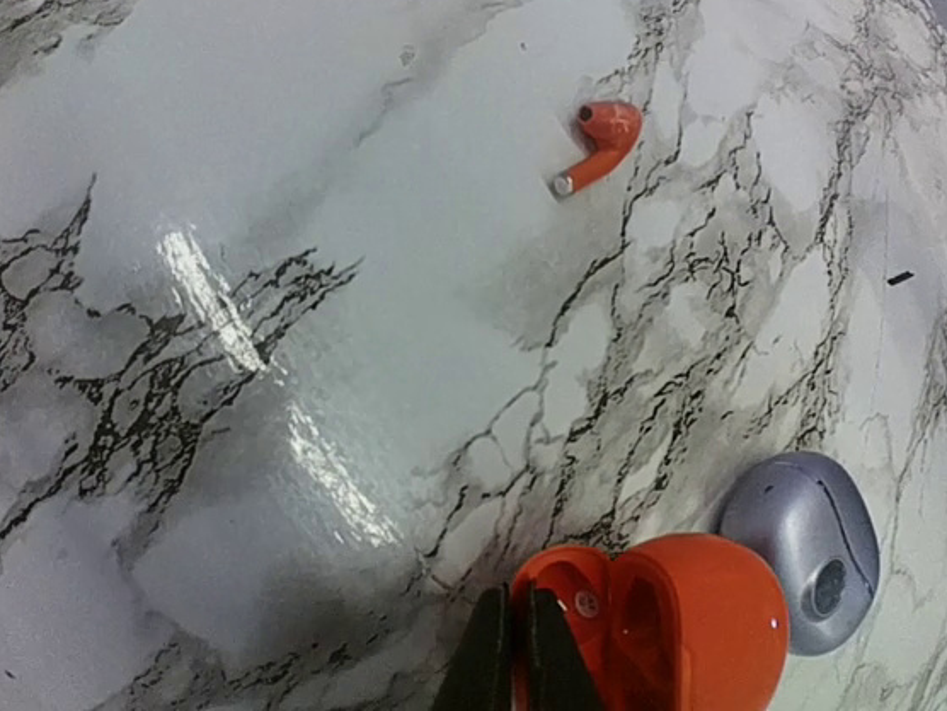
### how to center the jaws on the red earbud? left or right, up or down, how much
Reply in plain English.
2.3 cm to the right and 7.3 cm up, then it's aligned.

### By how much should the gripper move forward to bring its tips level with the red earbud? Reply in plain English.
The red earbud: 8.2 cm.

